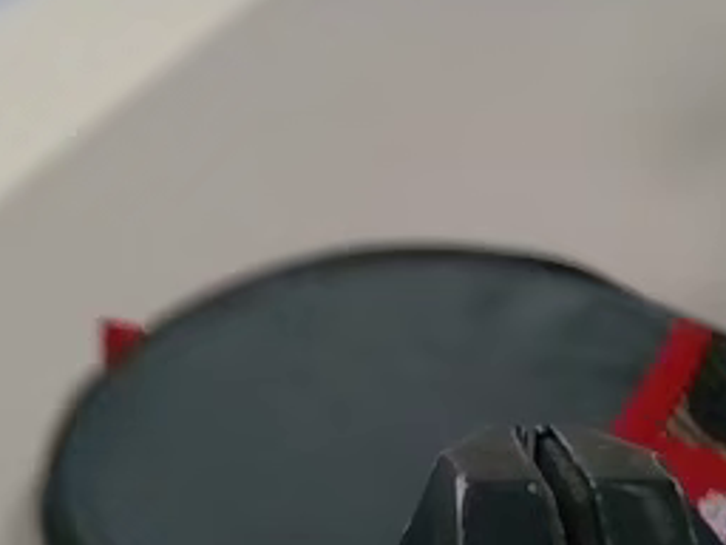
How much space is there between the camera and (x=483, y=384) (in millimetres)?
330

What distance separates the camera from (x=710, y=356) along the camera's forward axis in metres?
0.303

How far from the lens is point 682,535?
0.072m

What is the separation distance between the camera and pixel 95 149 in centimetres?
55.6

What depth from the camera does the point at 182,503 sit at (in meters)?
0.311

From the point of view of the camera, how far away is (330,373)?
0.350 metres

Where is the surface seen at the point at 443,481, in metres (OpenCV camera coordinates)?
(0.006, 0.015, 0.081)

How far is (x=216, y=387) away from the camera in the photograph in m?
0.353

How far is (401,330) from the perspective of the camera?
0.361 m

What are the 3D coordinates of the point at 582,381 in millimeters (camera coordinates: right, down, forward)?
(63, 32, 320)

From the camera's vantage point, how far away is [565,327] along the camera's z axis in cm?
34.4
